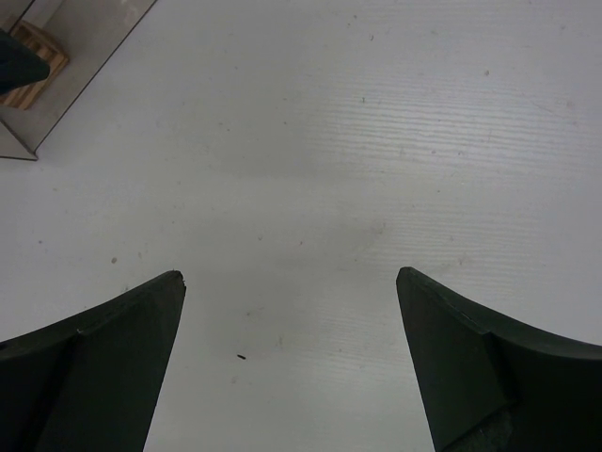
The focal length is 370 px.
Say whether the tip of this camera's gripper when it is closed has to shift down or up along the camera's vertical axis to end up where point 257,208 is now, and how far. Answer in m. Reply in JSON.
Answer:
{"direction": "up", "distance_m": 0.035}

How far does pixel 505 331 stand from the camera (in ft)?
0.27

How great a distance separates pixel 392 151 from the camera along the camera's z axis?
0.27 m

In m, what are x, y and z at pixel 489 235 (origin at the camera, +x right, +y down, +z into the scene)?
(0.136, 0.005, 0.270)

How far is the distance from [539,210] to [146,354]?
0.882 feet

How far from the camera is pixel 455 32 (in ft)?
0.84

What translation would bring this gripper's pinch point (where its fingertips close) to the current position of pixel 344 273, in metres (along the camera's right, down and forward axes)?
(0.037, 0.015, 0.138)

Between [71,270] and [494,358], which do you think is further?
[71,270]

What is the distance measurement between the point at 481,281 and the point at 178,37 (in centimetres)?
29.3

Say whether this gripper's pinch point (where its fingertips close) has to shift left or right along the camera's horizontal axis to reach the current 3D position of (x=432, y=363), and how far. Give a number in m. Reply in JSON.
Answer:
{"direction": "right", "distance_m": 0.044}

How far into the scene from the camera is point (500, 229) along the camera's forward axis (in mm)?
268

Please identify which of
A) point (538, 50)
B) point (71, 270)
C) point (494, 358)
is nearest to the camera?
point (494, 358)

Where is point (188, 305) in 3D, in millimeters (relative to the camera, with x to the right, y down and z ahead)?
(-95, 64, 308)

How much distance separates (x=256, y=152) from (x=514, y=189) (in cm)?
19.1

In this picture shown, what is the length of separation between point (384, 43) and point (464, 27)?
55 mm

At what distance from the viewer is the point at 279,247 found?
291 mm

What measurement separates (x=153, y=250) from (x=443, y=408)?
0.26 m

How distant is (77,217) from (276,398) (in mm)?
225

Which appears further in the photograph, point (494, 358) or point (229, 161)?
point (229, 161)

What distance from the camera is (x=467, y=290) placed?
27.7 cm

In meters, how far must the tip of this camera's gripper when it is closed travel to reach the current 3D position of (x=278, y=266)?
0.14

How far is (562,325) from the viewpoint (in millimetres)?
271

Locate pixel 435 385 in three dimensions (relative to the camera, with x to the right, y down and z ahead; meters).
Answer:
(0.038, 0.046, 0.107)

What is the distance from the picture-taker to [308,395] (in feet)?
1.00

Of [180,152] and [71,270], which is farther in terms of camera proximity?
[71,270]

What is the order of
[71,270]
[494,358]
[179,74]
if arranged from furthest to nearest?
[71,270]
[179,74]
[494,358]

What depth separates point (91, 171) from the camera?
304mm
